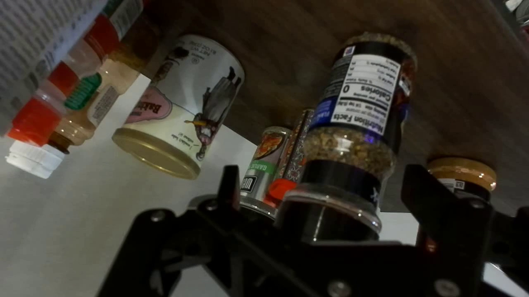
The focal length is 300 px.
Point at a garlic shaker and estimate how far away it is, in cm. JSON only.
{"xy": [264, 159], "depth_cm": 31.3}
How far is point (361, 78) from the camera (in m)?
0.169
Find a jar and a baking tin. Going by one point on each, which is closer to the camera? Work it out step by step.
Jar: at (463, 175), depth ≈ 25.4 cm
Baking tin: at (186, 99), depth ≈ 22.0 cm
Comparison: 22.0 < 25.4
Closer: baking tin
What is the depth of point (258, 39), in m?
0.225
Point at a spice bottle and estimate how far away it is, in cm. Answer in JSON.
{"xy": [359, 99], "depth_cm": 16.3}
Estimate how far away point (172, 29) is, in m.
0.254
